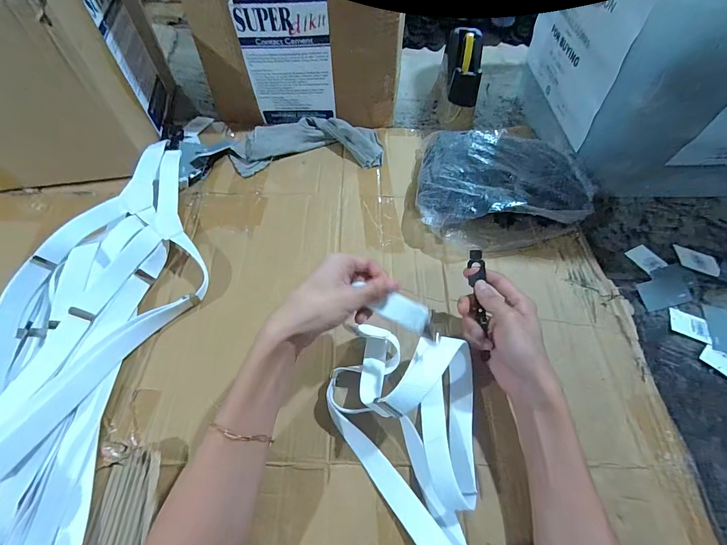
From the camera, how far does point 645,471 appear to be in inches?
13.89

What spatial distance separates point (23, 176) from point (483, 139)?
712mm

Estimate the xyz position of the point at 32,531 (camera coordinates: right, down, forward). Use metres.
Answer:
(-0.298, 0.234, 0.308)

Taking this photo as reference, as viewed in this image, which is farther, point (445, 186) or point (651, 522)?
point (445, 186)

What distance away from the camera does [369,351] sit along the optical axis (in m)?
0.401

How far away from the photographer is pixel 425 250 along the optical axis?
1.613 ft

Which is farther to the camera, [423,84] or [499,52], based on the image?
[499,52]

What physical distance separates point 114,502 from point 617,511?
495 mm

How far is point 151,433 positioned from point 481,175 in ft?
1.680

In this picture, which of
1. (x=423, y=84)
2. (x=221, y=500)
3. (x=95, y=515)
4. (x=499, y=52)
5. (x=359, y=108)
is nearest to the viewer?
(x=221, y=500)

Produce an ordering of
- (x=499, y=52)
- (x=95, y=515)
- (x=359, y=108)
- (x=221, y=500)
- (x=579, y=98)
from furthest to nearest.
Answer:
(x=499, y=52)
(x=359, y=108)
(x=579, y=98)
(x=95, y=515)
(x=221, y=500)

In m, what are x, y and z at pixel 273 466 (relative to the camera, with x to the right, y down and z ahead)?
(-0.092, 0.198, 0.349)

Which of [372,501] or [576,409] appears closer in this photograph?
[372,501]

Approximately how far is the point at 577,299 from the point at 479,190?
0.195 metres

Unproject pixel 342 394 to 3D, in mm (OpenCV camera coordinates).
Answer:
(-24, 140, 391)

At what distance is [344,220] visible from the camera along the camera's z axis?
511 millimetres

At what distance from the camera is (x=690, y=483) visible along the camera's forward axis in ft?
1.149

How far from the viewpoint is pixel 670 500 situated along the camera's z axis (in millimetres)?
341

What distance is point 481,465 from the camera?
14.02 inches

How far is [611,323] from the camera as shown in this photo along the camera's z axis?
43.7 cm

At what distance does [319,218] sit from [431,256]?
174 mm

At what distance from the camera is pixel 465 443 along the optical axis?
0.344m

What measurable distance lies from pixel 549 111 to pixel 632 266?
1.004 ft
